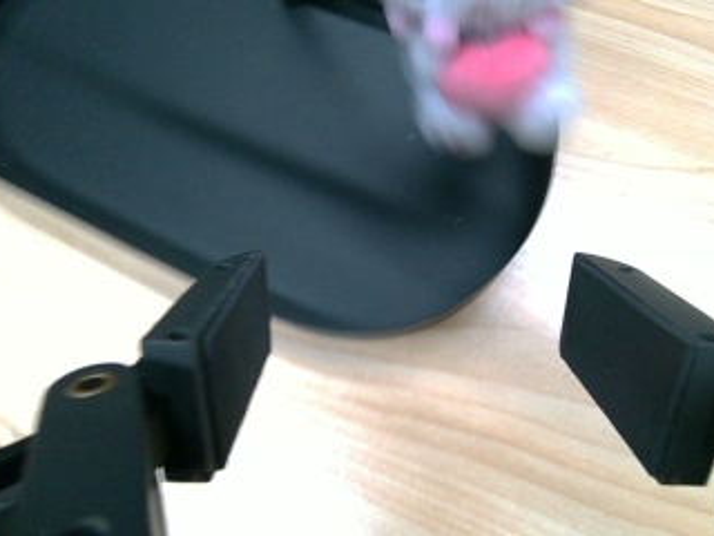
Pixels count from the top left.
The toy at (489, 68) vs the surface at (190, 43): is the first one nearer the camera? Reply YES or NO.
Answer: YES
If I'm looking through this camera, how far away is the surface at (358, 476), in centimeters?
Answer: 18.9 cm
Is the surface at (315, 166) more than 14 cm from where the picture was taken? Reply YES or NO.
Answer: YES
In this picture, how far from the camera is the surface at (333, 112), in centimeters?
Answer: 22.2 cm
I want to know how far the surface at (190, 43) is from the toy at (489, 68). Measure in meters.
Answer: 0.163 m
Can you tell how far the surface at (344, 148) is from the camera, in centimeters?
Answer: 21.8 cm
